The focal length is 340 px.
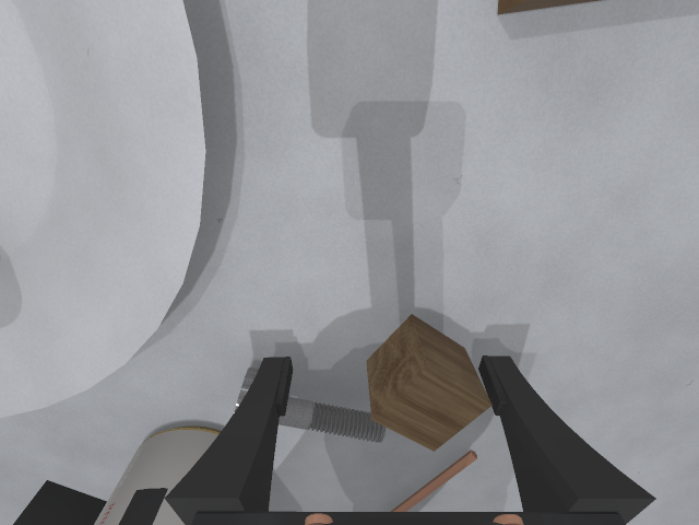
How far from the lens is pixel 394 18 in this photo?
0.269 feet

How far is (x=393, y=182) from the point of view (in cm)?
9.9

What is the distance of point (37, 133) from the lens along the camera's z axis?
0.088 metres

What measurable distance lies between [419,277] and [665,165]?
0.077 m

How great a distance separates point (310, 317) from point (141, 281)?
2.08 inches

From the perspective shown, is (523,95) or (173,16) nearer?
(173,16)

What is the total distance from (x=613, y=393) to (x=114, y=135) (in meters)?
0.193

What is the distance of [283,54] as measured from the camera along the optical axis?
0.085m

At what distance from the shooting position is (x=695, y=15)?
0.083 m

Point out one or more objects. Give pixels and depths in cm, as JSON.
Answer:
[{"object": "cube", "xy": [424, 385], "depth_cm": 10.0}, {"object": "hex key", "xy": [437, 481], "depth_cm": 15.9}, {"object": "bolt", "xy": [322, 416], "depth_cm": 12.2}]

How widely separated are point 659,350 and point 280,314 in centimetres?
14.3

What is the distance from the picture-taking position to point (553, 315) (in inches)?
4.79

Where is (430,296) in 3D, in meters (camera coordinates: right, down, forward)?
(0.028, 0.012, 0.117)

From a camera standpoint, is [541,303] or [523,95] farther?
[541,303]

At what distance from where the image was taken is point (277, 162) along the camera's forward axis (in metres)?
0.096

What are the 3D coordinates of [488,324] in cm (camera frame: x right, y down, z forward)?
(5.0, 2.2, 12.3)

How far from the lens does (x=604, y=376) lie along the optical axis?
135 mm

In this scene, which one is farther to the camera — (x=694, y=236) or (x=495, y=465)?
(x=495, y=465)
